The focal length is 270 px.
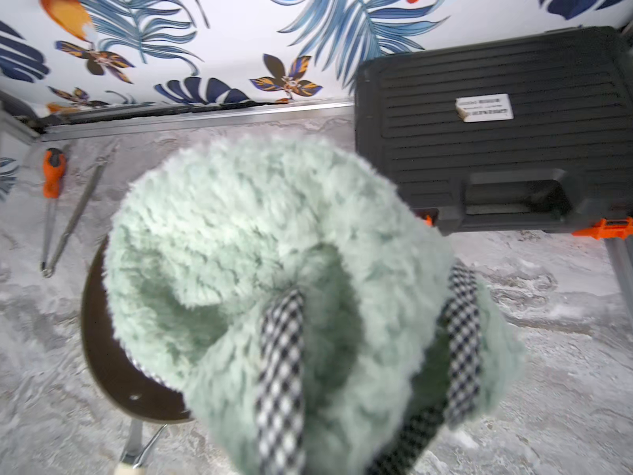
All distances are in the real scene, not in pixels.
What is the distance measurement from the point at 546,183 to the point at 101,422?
67.6cm

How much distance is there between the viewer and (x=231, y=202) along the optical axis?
77 millimetres

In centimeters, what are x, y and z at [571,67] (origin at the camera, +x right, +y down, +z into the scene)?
(35.1, -21.7, 36.9)

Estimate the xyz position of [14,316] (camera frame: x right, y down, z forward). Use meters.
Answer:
(-0.538, 0.131, 0.462)

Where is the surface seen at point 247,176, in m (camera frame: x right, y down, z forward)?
(-0.020, -0.016, 0.075)

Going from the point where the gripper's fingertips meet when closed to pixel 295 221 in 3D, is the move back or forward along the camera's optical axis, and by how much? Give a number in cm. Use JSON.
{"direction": "back", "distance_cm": 2.3}

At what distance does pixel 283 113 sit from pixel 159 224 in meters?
0.498

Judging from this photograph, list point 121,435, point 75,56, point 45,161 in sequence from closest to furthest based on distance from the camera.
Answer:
point 121,435, point 75,56, point 45,161

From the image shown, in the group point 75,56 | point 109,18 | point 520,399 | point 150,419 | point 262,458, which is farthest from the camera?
point 75,56

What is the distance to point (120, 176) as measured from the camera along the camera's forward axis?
21.03 inches

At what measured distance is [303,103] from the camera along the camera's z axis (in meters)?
0.530

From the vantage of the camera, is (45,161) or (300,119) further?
(45,161)

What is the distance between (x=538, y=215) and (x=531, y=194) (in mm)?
29

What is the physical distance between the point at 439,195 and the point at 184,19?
476 millimetres

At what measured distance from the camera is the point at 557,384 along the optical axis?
0.323m

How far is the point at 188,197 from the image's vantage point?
0.262 feet

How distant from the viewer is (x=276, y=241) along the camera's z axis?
77mm

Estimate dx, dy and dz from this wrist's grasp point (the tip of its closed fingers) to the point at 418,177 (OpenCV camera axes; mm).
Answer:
(135, -122, 253)

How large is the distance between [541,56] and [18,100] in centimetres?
103.8

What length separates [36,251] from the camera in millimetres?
500

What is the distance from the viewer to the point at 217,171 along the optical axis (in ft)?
0.255

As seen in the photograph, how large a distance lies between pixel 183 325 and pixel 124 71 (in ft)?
2.118

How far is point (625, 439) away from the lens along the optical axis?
29.9cm

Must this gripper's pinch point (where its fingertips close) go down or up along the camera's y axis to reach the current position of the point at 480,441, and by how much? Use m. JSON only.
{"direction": "down", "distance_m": 0.171}

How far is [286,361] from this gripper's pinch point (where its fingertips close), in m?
0.043

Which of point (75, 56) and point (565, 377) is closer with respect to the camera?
point (565, 377)
